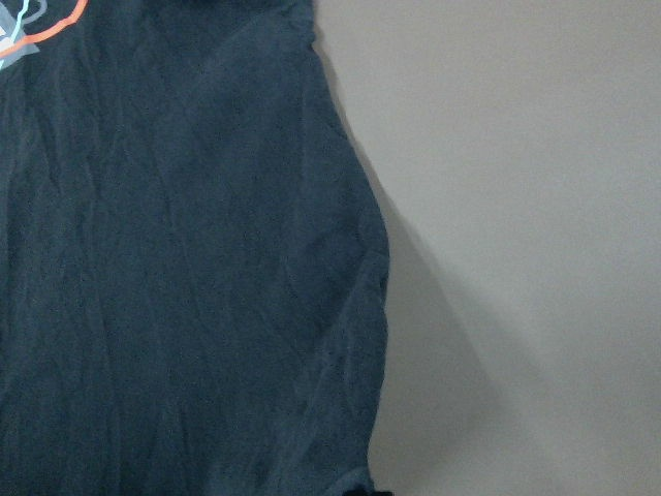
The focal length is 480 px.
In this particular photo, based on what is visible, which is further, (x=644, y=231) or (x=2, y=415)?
(x=2, y=415)

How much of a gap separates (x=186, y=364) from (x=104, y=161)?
0.534 feet

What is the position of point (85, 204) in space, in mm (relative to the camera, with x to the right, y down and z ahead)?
(-174, -30, 338)

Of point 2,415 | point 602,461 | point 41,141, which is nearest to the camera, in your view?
point 602,461

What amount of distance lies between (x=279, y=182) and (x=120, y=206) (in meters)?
0.116

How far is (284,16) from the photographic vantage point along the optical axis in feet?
1.107

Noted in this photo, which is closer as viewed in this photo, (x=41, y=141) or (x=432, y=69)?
(x=432, y=69)

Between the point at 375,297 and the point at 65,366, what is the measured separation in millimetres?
203

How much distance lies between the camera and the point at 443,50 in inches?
11.83

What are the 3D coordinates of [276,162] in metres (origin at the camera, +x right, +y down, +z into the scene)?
(-0.036, -0.055, 0.312)

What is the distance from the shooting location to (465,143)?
28.3 cm

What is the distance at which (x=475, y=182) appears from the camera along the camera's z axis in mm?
277

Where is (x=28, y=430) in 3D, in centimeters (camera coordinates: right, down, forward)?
(-19.0, 11.5, 29.7)

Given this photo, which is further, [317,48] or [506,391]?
[317,48]

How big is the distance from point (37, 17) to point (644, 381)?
0.508m

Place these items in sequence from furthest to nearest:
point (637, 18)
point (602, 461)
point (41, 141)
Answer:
1. point (41, 141)
2. point (637, 18)
3. point (602, 461)

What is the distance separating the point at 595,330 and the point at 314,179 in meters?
0.178

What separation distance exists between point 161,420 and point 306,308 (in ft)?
0.360

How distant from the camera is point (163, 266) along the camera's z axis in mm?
309

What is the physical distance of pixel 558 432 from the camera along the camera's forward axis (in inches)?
9.49

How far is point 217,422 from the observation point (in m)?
0.280

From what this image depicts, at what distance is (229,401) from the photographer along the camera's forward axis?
0.281 meters

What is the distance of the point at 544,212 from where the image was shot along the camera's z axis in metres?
0.264
